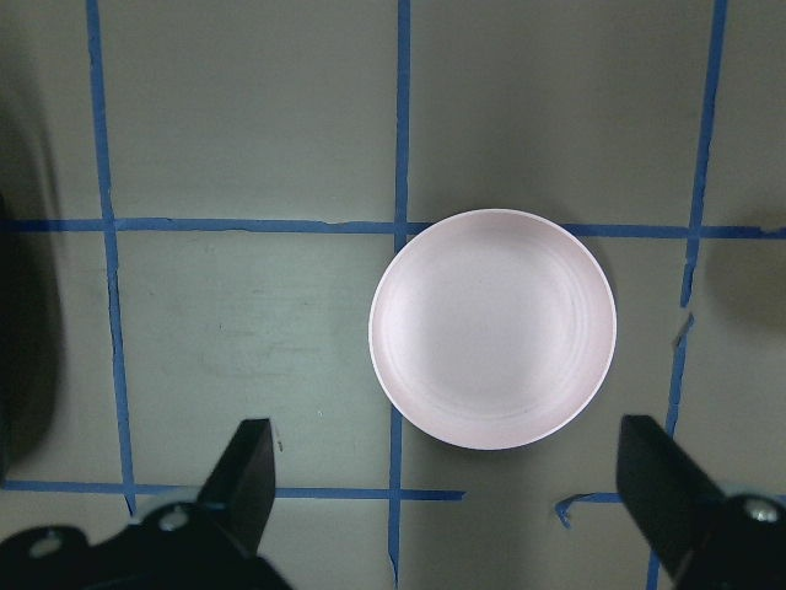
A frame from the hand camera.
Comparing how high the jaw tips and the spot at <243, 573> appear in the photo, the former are higher.
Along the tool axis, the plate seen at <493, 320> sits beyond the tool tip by 0.319 metres.
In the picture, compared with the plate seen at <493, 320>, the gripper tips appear lower.
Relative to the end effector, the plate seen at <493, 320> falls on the right.
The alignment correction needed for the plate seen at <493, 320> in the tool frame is 0.057 metres to the right and 0.050 metres down.
